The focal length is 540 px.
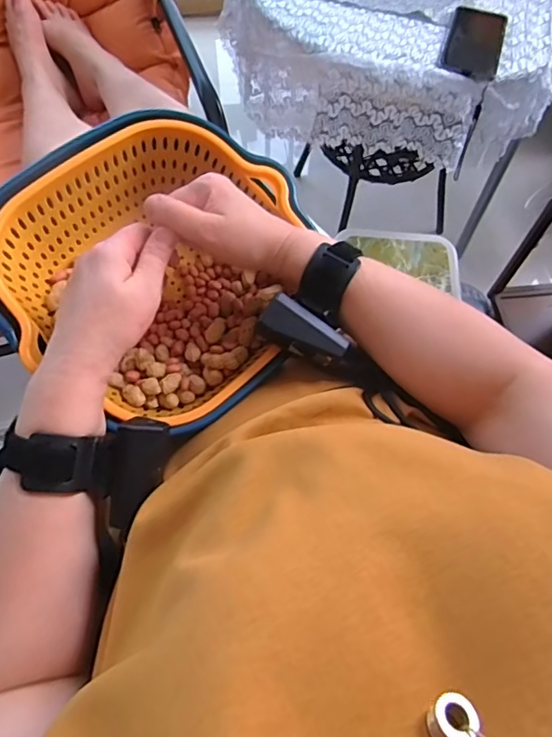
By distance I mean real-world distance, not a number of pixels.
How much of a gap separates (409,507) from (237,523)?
90 millimetres

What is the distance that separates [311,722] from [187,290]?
0.404 metres

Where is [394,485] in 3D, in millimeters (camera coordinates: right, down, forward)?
(57, 54, 259)

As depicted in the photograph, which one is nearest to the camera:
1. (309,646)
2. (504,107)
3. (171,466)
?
(309,646)

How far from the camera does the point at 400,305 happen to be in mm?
393

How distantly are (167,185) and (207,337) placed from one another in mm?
163

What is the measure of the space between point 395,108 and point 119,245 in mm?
513

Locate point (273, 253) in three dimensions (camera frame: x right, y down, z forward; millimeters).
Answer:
(-1, -91, 414)

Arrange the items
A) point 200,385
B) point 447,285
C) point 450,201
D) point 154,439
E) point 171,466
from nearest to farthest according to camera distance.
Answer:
point 154,439
point 171,466
point 200,385
point 447,285
point 450,201

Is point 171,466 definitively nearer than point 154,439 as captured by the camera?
No

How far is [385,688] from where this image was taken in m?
0.197

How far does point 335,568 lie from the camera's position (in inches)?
8.87

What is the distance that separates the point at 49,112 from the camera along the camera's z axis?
2.689ft

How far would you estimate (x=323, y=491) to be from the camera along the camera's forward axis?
10.88 inches

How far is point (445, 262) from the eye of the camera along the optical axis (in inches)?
37.42

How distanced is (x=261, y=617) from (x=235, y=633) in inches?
0.42

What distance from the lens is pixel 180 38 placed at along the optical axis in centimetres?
82.1

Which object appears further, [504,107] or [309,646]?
[504,107]

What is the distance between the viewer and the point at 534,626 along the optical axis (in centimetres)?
20.2

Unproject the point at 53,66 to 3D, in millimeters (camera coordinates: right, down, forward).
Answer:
(-389, -533, 922)

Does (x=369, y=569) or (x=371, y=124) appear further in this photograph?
(x=371, y=124)

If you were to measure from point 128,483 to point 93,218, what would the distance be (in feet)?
0.852

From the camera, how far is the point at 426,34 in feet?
2.386
